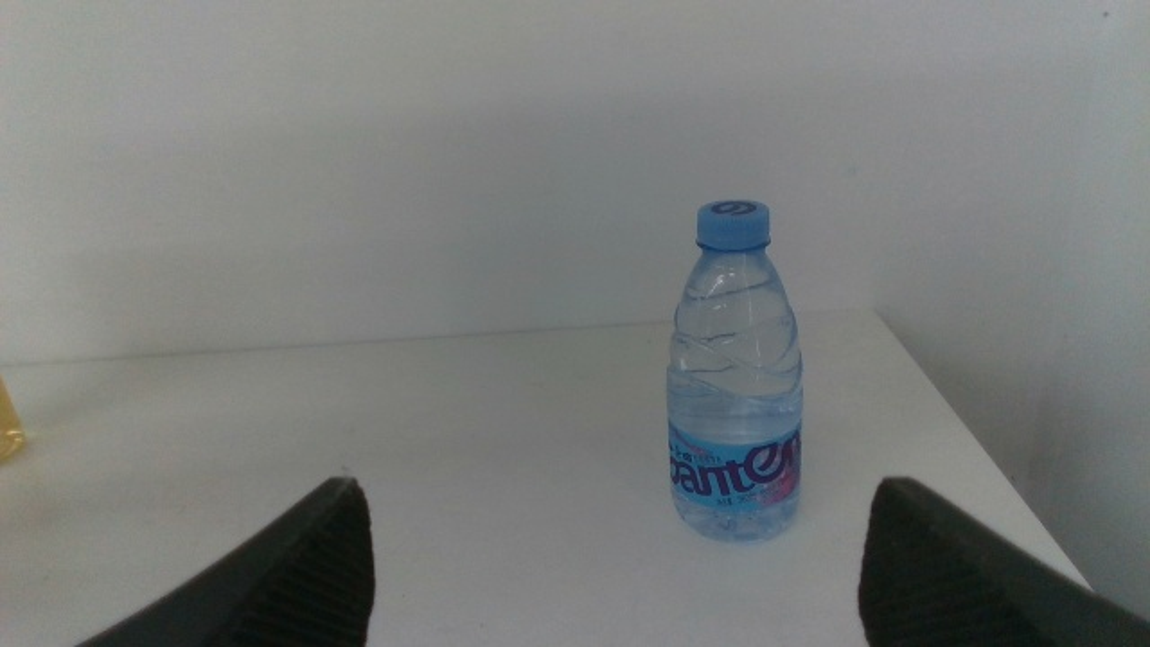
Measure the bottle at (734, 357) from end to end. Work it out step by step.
Actual size ~ 16.7 cm
Edges: (734, 202), (734, 540)
Apparent size = 540 - 202 = 338 px
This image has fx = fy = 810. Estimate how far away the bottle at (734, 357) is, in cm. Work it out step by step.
Distance = focal length * actual size / apparent size = 810 * 16.7 / 338 = 40.0 cm
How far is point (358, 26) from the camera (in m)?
0.571
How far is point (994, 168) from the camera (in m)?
0.606
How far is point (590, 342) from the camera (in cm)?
64.4
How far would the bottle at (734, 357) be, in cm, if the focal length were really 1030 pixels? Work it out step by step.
Distance = focal length * actual size / apparent size = 1030 * 16.7 / 338 = 50.9 cm
